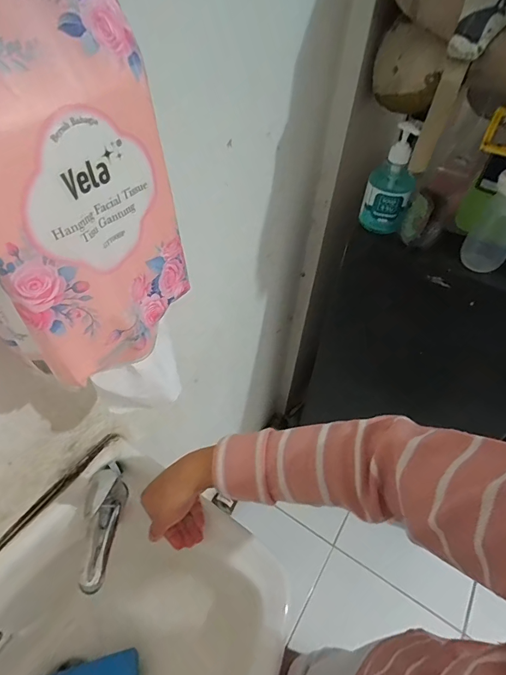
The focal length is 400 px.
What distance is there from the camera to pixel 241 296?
76.7cm

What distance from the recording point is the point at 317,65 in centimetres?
71.0

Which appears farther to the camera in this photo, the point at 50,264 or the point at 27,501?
the point at 27,501

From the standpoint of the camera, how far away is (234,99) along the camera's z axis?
558 mm

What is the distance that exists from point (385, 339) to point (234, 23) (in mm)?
682

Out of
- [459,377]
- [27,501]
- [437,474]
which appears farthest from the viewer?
[459,377]

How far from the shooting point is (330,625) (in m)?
1.25

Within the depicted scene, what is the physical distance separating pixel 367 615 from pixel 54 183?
1.40 meters

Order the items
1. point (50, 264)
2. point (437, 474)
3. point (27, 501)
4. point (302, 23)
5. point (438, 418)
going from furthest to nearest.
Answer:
1. point (438, 418)
2. point (302, 23)
3. point (27, 501)
4. point (437, 474)
5. point (50, 264)

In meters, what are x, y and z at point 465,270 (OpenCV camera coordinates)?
(0.353, -0.112, 0.658)

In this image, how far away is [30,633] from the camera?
1.584 ft

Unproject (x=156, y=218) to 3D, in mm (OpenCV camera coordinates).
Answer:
(-76, -93, 310)

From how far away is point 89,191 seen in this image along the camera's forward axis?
0.820 ft

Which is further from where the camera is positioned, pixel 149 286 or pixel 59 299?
pixel 149 286

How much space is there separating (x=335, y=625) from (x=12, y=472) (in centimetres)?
121.9

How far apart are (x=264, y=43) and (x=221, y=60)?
0.06 m

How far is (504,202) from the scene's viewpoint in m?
0.59

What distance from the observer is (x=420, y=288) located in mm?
736

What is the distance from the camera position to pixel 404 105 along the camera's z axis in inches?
24.65

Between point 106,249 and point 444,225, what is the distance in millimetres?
594

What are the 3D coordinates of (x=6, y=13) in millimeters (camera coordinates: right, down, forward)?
(-123, -162, 198)

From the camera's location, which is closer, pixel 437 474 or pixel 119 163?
pixel 119 163

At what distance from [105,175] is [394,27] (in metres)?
0.62
